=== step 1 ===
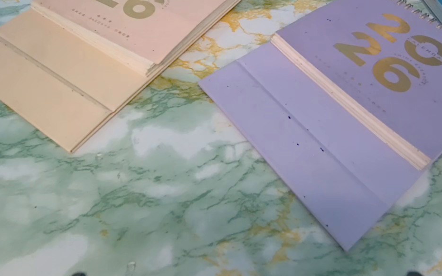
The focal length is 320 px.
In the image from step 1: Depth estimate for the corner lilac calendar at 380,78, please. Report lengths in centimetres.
24.3cm
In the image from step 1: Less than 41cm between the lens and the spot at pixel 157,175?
yes
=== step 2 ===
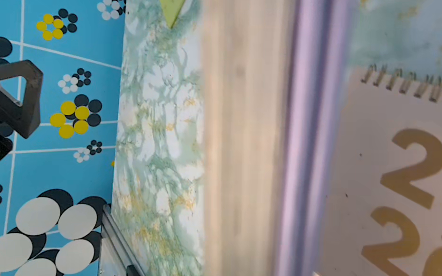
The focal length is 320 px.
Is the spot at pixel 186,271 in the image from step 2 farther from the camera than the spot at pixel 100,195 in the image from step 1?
yes
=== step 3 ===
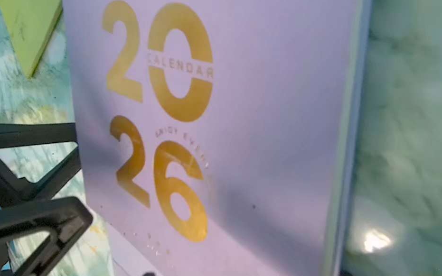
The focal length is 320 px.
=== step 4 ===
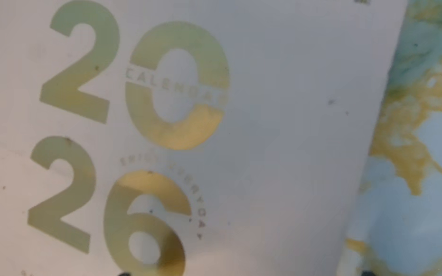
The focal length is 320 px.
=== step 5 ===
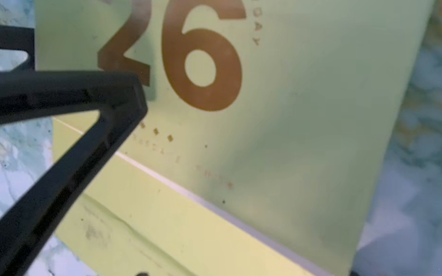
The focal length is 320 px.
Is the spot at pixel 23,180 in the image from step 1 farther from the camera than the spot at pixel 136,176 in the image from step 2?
no
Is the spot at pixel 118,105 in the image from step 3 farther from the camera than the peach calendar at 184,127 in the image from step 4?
yes
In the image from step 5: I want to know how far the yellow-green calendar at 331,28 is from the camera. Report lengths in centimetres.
7.9cm
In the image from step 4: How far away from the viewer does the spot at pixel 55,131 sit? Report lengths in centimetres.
11.8cm
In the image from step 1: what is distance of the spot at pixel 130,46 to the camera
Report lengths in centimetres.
25.7cm
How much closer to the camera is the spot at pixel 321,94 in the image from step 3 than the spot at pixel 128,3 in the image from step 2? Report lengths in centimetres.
55.2cm
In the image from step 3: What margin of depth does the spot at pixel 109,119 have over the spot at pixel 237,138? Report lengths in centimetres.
5.7cm
